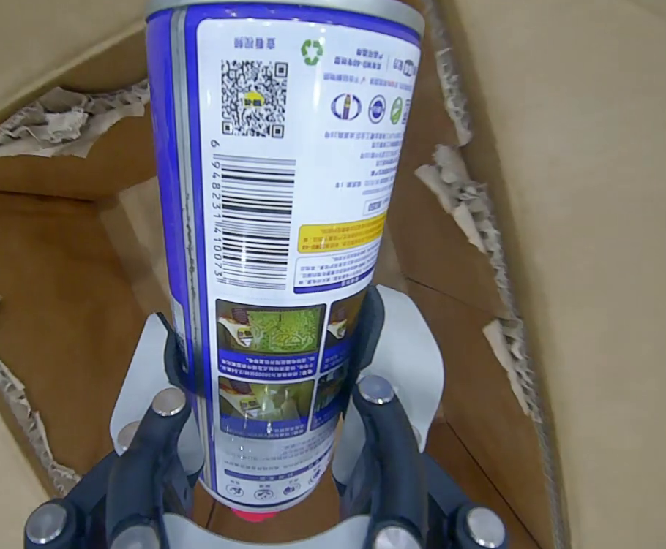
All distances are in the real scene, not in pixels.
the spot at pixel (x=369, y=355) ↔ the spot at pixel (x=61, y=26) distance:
163 mm
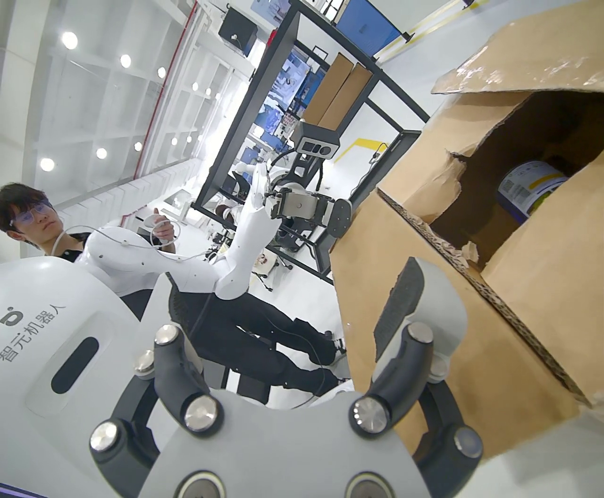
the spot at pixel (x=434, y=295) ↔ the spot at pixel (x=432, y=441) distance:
43 mm
